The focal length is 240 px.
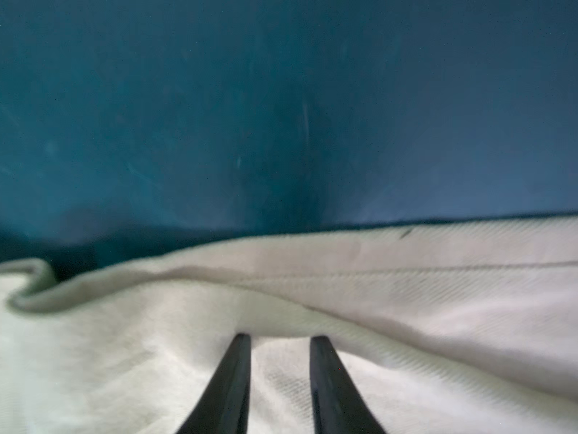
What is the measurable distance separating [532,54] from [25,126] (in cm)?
16.1

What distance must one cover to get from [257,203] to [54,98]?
7.5cm

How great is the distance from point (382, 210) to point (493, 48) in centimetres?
5.2

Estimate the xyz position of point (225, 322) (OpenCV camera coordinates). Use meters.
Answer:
(-0.024, 0.037, 0.090)

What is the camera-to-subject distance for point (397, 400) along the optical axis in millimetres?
102

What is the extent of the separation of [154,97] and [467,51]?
0.096m

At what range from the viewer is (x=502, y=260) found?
0.093 metres

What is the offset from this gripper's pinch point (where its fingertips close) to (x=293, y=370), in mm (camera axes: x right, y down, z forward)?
(9, 6, 0)

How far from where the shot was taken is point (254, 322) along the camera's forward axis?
90 mm

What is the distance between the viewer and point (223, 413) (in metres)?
0.060

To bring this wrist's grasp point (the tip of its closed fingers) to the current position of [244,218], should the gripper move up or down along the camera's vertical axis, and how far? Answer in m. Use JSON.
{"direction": "up", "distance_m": 0.049}

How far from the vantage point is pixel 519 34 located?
75 millimetres

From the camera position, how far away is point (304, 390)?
0.098 meters

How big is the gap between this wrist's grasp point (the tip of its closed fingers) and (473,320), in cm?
7.7

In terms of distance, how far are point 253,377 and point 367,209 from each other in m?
0.075

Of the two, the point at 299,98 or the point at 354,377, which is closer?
the point at 299,98

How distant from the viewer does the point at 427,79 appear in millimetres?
77

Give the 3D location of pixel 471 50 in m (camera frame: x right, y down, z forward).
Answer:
(0.053, -0.045, 0.075)

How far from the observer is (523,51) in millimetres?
76

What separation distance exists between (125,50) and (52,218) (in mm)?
63

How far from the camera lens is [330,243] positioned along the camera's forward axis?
8.9cm

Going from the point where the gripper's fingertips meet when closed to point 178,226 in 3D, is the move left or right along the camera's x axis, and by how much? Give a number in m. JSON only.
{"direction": "left", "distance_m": 0.033}

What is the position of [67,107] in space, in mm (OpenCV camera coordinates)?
(-74, -34, 74)
